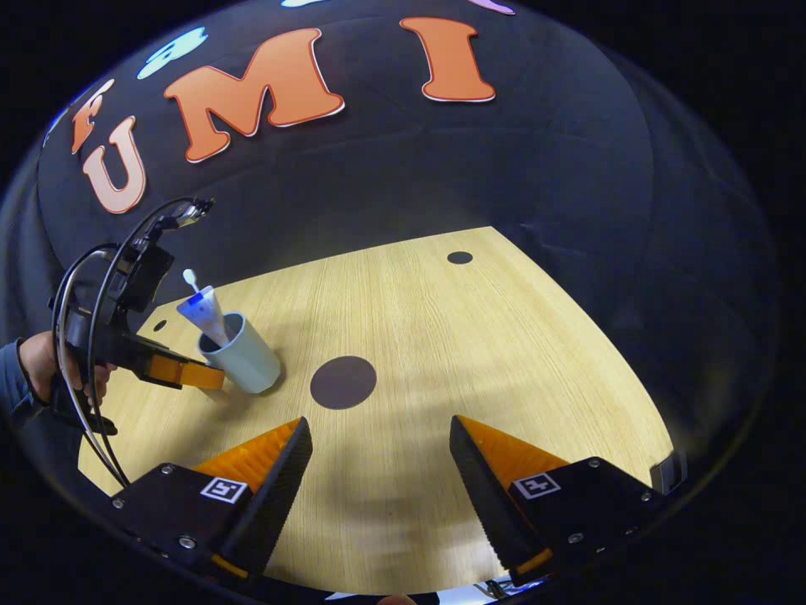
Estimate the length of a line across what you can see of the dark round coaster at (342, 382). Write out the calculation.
Real size ≈ 9.2 cm
Edges: (312, 398), (374, 367)
Size in pixels = √((374 - 312)² + (398 - 367)²) = 69 px
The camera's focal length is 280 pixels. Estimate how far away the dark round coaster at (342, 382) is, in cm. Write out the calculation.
Distance = focal length · real size / size in pixels = 280 · 9.2 / 69 = 37.3 cm
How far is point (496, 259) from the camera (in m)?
0.483
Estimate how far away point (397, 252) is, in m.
0.599
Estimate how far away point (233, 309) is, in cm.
59.9
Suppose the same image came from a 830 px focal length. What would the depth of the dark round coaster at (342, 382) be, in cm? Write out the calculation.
Distance = focal length · real size / size in pixels = 830 · 9.2 / 69 = 110.7 cm
